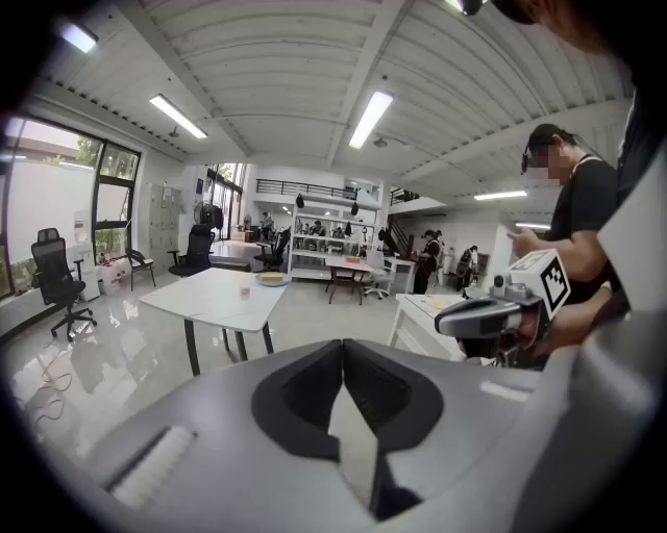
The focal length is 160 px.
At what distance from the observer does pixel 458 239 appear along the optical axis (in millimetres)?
4822

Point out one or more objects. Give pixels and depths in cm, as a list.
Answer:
- container [245,292]: 71.6 cm

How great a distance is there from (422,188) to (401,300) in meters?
4.198

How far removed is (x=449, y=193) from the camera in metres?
3.832

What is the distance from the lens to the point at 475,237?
4.175 meters

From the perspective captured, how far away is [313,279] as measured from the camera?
3.622 metres

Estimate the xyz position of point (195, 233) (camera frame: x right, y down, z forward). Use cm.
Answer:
(-235.5, -53.3, 208.7)

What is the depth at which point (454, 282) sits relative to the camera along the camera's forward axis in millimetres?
4681

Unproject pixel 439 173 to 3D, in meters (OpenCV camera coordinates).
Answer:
(2.372, -2.124, 2.922)

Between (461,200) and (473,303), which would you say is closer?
(473,303)

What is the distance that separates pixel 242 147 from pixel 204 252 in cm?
232.4

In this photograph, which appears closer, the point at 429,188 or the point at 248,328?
the point at 248,328

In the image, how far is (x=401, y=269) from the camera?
398.5 cm

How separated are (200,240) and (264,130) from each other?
7.404ft

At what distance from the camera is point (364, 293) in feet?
10.042

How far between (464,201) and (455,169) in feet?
5.920

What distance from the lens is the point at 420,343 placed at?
5.685 feet

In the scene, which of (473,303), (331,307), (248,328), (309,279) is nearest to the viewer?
(473,303)
